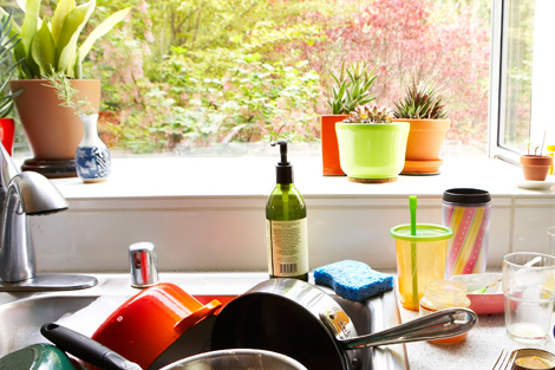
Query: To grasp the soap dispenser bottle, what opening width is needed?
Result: About 5.7 cm.
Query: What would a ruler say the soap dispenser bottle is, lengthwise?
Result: About 19.4 cm.
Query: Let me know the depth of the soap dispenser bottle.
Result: About 94.0 cm.
